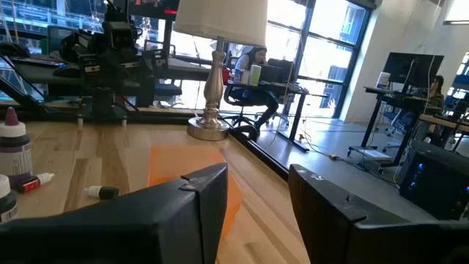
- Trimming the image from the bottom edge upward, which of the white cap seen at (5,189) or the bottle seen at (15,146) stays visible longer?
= the bottle
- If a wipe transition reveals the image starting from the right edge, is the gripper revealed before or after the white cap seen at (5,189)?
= before
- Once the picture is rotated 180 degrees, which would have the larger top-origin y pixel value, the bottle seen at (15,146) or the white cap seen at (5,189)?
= the bottle
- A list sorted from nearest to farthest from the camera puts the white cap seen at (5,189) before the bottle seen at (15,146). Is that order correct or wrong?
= correct
